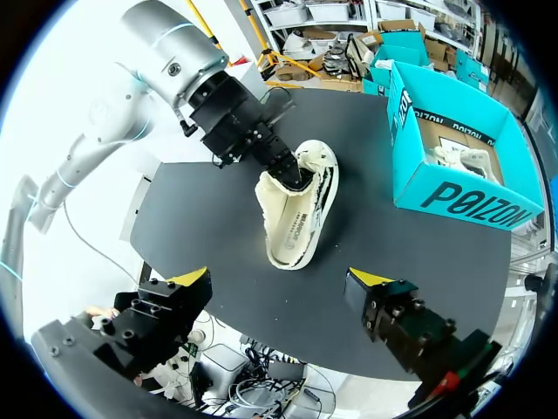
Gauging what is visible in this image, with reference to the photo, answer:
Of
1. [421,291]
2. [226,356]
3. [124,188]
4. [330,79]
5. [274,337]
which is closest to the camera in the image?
[421,291]

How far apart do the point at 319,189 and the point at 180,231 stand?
0.383m

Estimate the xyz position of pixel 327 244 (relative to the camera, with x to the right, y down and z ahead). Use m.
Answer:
(0.088, 0.068, 0.326)

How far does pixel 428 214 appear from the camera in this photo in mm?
275

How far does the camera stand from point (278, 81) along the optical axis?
1.780m

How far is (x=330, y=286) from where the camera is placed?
297 millimetres

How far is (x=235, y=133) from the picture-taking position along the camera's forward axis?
160mm

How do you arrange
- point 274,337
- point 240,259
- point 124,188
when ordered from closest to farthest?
1. point 274,337
2. point 240,259
3. point 124,188

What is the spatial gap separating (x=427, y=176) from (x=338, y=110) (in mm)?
328

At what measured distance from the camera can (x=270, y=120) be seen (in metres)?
0.217

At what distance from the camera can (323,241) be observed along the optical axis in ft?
1.082

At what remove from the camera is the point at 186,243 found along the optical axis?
430 mm

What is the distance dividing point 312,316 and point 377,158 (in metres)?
0.346

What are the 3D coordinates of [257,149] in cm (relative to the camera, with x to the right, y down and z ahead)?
(-3.0, -7.9, 23.9)

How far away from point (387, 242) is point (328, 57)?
174.2cm

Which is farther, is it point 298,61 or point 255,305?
point 298,61

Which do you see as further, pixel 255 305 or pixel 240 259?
pixel 240 259

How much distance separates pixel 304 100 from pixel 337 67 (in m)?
1.335

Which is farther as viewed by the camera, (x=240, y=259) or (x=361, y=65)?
(x=361, y=65)

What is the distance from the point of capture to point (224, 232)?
40.3 cm

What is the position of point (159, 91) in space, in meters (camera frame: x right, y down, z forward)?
(-0.141, -0.138, 0.149)

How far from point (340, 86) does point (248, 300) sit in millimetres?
1791

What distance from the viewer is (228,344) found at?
0.899m
